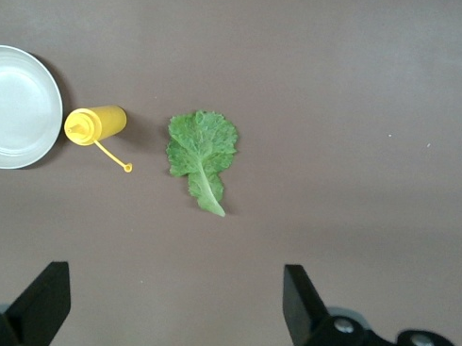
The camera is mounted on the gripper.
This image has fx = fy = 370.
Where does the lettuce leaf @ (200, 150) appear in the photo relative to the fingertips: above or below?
above
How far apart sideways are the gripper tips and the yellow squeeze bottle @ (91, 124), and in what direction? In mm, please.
left 130
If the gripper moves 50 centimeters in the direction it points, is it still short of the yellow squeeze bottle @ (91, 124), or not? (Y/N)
N
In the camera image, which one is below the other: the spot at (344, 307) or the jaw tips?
the spot at (344, 307)
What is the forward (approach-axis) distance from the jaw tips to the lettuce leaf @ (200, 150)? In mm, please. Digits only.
426
